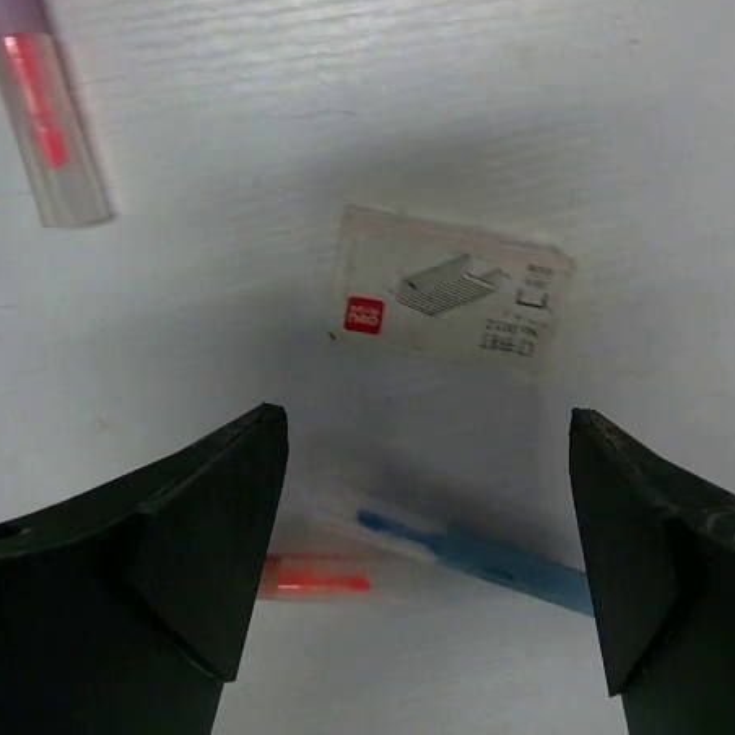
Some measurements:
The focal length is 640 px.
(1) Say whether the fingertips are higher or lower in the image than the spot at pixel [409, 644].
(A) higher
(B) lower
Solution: (A)
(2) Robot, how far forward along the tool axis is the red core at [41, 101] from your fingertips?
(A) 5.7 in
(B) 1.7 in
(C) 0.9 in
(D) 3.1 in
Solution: (B)
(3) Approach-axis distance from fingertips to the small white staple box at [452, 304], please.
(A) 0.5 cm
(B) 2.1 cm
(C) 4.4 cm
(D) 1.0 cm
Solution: (B)
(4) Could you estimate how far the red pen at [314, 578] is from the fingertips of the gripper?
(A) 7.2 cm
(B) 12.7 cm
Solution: (A)
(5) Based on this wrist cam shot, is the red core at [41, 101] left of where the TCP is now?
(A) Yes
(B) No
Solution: (A)
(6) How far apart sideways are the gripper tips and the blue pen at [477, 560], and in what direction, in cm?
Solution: 1.4 cm right
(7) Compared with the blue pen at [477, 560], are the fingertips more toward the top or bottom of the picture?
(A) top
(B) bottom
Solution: (A)
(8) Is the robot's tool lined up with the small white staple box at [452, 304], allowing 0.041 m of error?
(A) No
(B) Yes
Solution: (B)
